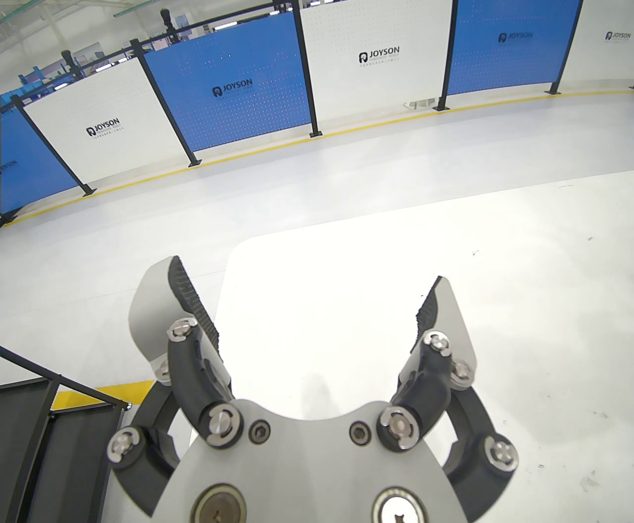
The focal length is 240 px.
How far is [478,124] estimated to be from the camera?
7.058 feet

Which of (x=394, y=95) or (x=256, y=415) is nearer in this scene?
(x=256, y=415)

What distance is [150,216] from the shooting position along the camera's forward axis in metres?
1.96

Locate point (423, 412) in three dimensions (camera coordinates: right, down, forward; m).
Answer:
(0.033, 0.041, 0.066)

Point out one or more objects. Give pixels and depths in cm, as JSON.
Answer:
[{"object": "table", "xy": [347, 278], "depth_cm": 35.1}]

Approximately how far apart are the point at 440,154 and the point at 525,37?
1737 millimetres

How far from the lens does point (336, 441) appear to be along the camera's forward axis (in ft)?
0.19

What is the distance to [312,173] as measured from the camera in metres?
1.99

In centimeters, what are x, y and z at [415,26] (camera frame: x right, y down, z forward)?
(94.3, -213.7, 192.6)

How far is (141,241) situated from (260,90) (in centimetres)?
167.2

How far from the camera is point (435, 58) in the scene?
2.12 m

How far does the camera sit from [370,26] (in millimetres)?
1900

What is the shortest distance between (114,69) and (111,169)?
3.011 ft

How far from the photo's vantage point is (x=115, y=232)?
1898 millimetres

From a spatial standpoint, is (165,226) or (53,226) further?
(53,226)

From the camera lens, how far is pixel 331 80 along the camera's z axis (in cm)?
214.5

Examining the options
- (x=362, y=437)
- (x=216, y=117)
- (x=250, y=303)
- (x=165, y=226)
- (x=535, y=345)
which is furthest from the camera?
(x=216, y=117)

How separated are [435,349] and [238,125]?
269.8cm
